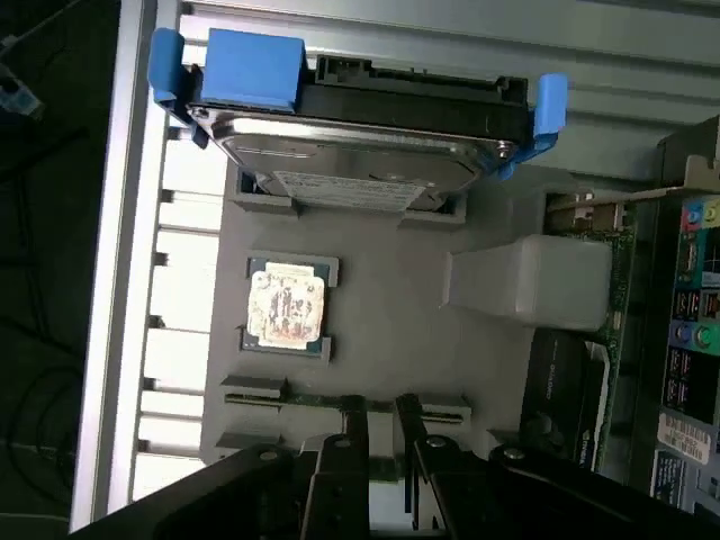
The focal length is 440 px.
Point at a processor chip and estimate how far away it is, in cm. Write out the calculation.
Location: (286, 303)
Edges: (282, 346), (289, 264)
Size in pixels = √((289 − 282)² + (346 − 264)²) = 82 px
Real size ≈ 4.8 cm
Depth = focal length × real size / size in pixels = 440 × 4.8 / 82 = 25.8 cm
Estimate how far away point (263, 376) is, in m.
0.271
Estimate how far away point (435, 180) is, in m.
0.164
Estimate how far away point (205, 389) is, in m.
0.274
